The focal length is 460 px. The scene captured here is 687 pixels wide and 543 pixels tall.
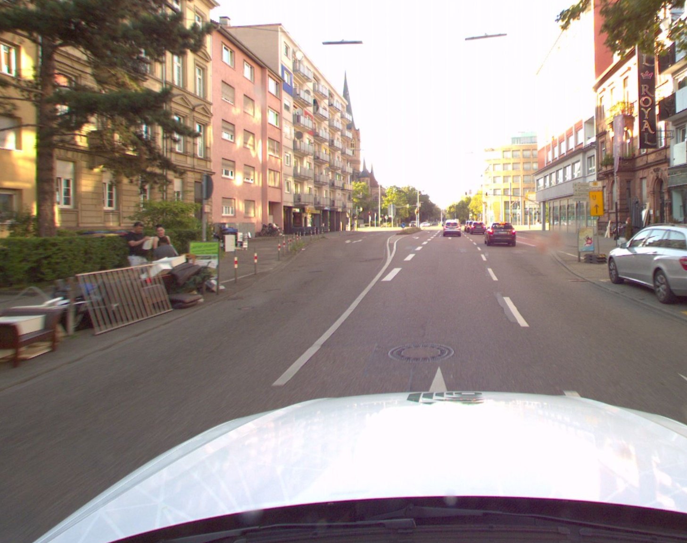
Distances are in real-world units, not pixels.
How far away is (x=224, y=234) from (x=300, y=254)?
15.4ft

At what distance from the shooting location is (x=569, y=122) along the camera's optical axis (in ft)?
146

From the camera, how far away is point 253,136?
41007 millimetres

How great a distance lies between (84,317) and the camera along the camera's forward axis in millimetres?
8467

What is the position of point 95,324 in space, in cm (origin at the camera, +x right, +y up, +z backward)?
(-366, -73, -809)

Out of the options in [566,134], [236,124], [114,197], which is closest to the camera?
[114,197]

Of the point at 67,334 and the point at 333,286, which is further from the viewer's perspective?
the point at 333,286

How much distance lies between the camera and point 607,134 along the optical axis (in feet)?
109

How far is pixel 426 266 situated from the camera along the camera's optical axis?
1497cm

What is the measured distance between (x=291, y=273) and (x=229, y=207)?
908 inches

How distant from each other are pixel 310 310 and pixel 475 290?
146 inches

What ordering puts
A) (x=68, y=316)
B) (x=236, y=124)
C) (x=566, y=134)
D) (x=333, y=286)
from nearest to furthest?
(x=68, y=316), (x=333, y=286), (x=236, y=124), (x=566, y=134)

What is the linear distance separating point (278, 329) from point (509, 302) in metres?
4.19

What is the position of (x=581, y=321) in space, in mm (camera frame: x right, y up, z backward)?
(3665, -787, -6579)

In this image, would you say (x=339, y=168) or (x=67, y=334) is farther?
(x=339, y=168)

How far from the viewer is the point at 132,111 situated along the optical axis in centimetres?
1319

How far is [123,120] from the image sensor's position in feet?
46.6

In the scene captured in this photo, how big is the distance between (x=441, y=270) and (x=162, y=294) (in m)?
7.51

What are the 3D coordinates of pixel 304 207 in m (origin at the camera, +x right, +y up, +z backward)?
(-4.03, 7.35, -54.52)

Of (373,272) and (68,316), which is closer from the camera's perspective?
(68,316)

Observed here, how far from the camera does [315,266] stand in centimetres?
1770

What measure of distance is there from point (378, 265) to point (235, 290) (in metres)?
5.59

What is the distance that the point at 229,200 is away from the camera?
37.3 m
